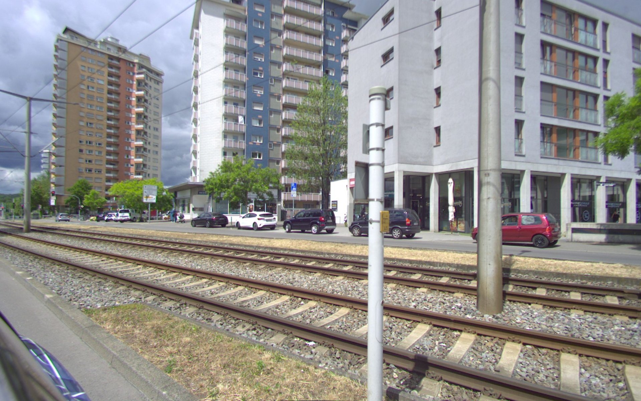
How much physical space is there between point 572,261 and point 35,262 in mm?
15897

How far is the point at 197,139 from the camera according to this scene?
57667mm

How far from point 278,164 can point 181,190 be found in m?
17.1

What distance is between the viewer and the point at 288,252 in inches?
476

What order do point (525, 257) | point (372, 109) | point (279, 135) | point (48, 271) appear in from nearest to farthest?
1. point (372, 109)
2. point (48, 271)
3. point (525, 257)
4. point (279, 135)

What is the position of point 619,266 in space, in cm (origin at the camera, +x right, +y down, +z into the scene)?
(750, 160, 821)

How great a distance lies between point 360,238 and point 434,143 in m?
9.50

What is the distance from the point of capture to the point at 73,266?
29.9ft

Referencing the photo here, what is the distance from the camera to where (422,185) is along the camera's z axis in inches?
1151

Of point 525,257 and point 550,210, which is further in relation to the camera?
point 550,210

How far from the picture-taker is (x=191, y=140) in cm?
6205

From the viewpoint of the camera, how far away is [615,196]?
95.5 ft

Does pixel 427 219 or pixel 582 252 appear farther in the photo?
pixel 427 219

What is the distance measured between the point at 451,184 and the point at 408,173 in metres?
3.72

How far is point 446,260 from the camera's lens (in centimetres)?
975

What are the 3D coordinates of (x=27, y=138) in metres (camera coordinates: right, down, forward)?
(-20.88, -4.28, 24.17)

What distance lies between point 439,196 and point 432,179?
1.32 meters

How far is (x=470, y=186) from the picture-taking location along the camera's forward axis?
23.3 meters

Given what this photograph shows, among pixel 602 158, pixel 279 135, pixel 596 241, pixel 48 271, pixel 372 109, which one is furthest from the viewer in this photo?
pixel 279 135

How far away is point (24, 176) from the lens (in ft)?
78.6

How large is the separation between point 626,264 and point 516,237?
19.3 feet

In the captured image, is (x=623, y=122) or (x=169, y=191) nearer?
(x=623, y=122)

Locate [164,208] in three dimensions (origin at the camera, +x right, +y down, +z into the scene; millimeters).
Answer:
(-21717, 1221, 47893)
